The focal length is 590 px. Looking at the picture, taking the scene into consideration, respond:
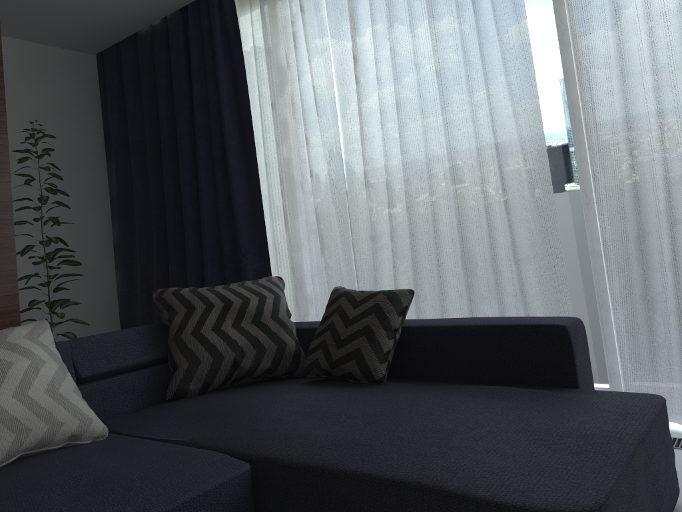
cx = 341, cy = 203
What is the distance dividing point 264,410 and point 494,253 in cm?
134

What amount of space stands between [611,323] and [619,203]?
0.52 metres

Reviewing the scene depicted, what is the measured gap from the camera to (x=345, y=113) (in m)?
3.23

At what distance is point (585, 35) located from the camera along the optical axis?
243 cm

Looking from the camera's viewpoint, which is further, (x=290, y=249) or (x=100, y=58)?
(x=100, y=58)

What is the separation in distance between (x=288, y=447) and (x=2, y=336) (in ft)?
3.25

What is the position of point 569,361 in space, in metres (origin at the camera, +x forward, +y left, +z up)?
(1.90, -0.74, -0.51)

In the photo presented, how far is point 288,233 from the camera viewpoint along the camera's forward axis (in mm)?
3457

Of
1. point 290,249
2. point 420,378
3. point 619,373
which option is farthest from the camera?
point 290,249

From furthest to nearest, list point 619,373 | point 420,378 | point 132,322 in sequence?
1. point 132,322
2. point 619,373
3. point 420,378

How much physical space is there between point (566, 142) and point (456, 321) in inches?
40.3

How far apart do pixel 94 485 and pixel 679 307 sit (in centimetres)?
205

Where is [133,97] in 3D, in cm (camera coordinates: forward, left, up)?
(432, 152, 78)

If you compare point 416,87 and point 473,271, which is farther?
point 416,87

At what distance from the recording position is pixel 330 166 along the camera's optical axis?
3.30 m

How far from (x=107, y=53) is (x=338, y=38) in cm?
218

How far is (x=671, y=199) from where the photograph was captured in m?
2.23

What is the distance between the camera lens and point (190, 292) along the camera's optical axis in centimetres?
250

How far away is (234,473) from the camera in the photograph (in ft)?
4.87

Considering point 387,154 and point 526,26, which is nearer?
point 526,26

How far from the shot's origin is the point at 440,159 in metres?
2.93

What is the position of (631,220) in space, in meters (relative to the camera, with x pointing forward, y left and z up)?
(2.33, -1.15, -0.07)

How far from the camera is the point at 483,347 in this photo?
6.79 feet
